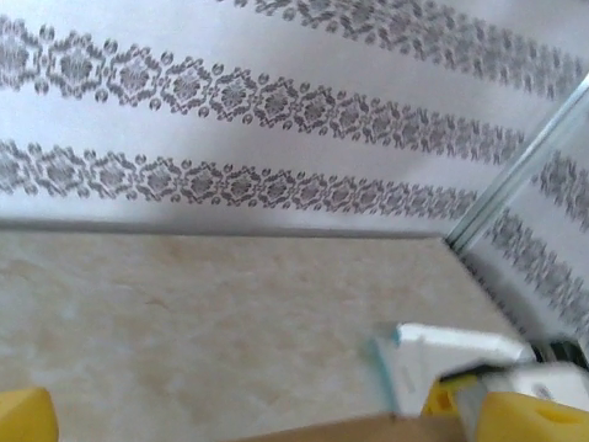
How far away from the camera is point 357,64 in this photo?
24.64 inches

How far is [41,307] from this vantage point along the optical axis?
19.29 inches

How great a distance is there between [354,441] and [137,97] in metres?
0.44

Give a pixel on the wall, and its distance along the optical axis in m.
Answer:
(246, 62), 0.560 m

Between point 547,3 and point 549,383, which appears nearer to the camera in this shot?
point 549,383

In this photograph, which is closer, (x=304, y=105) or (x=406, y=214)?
(x=304, y=105)

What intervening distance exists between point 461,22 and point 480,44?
5.6cm

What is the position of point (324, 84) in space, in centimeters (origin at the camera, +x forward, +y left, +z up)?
(62.6, -3.7, 17.4)

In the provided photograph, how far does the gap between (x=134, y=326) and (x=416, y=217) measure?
0.57 meters

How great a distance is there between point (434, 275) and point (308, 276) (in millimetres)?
269

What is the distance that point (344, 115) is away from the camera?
0.68 meters

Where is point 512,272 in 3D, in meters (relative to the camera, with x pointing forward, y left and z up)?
(0.921, -0.404, -0.096)

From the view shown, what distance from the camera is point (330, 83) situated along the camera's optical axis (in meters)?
0.63

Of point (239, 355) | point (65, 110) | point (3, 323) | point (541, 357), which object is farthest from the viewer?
point (239, 355)

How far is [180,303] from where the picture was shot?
57.2 cm

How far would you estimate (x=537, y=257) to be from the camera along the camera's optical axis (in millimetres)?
883

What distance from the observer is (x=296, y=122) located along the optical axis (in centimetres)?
64.9

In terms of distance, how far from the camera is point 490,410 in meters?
0.09
